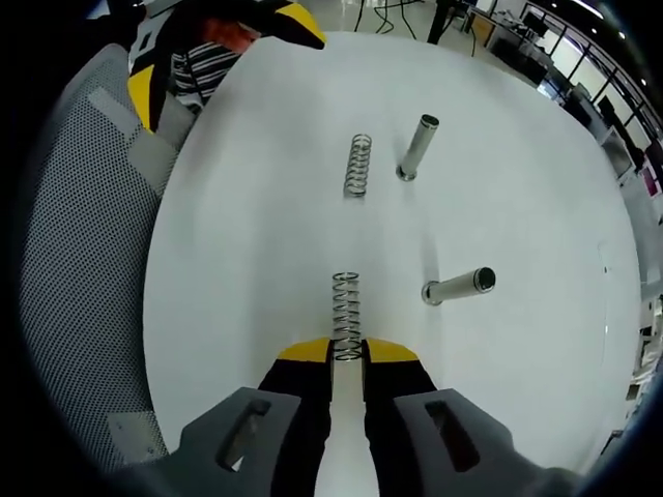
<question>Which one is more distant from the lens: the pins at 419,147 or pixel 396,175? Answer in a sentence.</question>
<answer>Looking at the pins at 419,147 and pixel 396,175, the one further back is pixel 396,175.</answer>
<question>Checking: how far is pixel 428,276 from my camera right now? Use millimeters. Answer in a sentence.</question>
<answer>Pixel 428,276 has a depth from the camera of 136 millimeters.</answer>
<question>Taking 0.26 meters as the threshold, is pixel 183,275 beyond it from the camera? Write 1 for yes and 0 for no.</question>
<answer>0</answer>
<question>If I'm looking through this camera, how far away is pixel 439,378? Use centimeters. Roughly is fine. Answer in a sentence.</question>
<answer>The distance between the lens and pixel 439,378 is 11 centimeters.</answer>
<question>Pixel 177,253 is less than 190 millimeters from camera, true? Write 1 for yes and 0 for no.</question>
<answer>1</answer>
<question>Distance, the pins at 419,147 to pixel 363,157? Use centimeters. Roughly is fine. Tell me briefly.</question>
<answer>Straight-line distance, the pins at 419,147 to pixel 363,157: 5 centimeters.</answer>
